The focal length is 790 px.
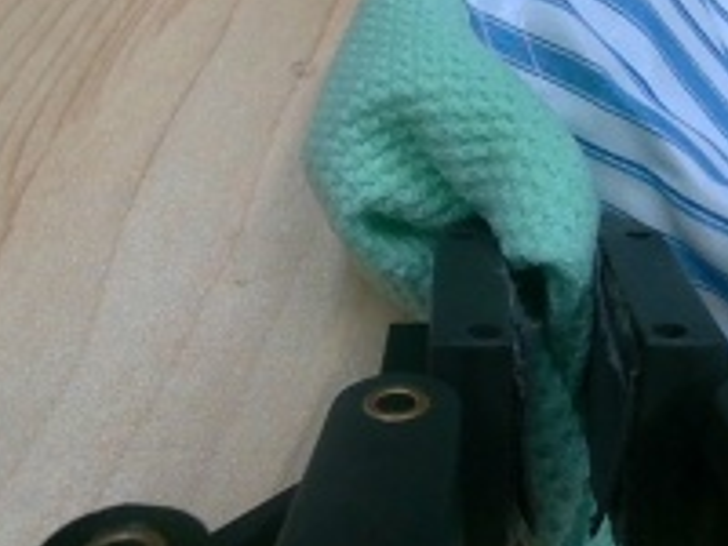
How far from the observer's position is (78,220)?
12.4 centimetres

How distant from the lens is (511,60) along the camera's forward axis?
0.101m

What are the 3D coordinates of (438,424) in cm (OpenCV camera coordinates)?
(0.7, 1.3, 6.8)

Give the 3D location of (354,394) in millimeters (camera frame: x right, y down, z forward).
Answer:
(-1, 11, 74)

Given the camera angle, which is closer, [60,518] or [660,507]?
[660,507]

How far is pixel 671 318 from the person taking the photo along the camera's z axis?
0.075 metres

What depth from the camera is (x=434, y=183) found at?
97 millimetres

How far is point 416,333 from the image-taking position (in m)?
0.090

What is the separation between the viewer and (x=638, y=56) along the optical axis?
0.333ft

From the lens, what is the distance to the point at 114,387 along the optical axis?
0.364ft

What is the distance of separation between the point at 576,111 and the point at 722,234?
0.080ft

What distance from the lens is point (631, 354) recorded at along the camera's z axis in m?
0.074

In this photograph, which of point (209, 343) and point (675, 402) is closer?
point (675, 402)

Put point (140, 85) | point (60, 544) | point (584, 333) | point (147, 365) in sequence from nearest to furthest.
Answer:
point (60, 544) < point (584, 333) < point (147, 365) < point (140, 85)

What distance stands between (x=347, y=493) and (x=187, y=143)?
0.269ft

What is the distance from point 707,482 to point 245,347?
0.214ft

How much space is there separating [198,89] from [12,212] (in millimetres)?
34

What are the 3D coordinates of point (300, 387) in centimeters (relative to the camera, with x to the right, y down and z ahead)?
(-0.8, 1.6, 11.0)

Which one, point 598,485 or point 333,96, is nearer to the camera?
point 598,485

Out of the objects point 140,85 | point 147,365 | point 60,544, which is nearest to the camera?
point 60,544

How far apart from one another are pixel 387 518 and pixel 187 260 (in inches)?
2.75

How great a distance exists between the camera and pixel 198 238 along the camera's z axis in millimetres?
122

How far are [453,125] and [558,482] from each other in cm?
4.3
